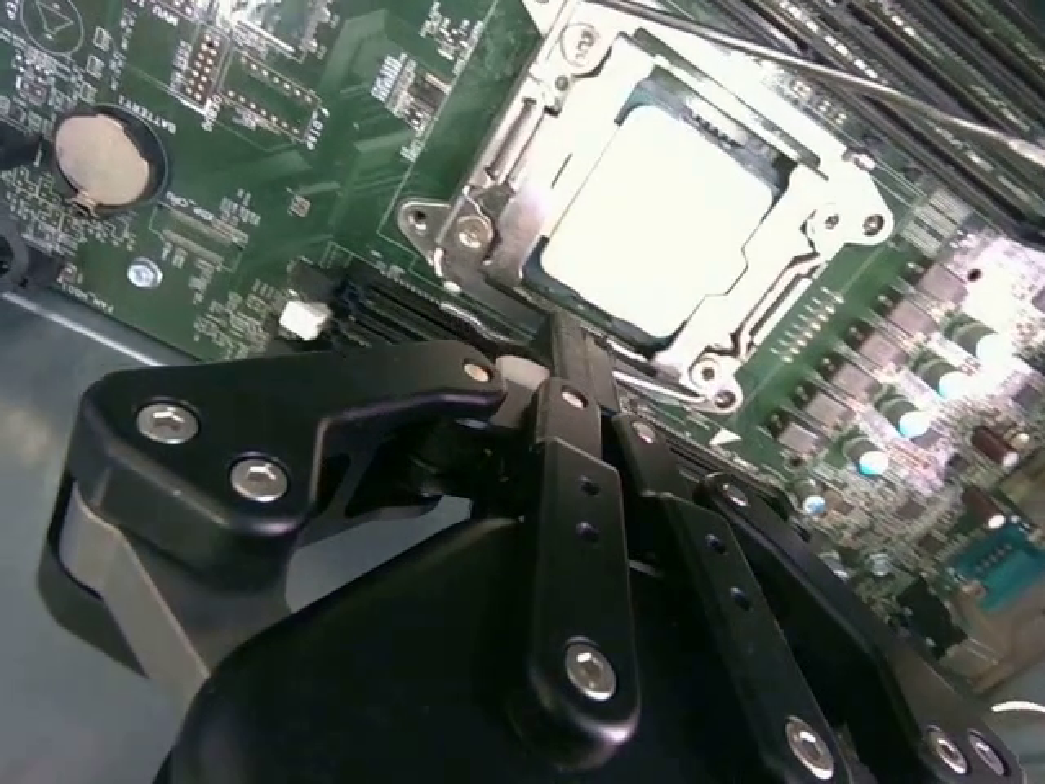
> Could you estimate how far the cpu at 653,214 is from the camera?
Somewhere near 14.8 cm.
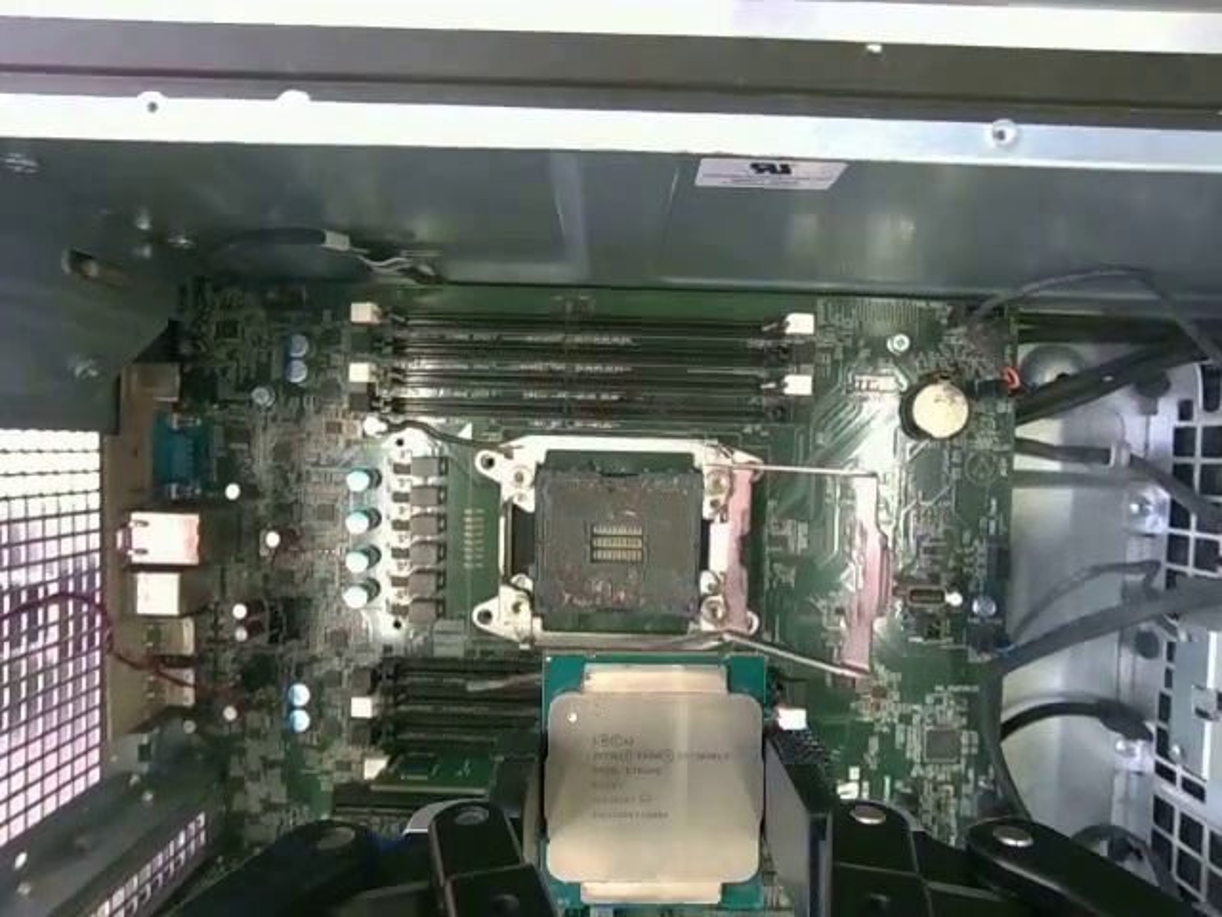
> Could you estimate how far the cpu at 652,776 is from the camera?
Somewhere near 14.5 cm.
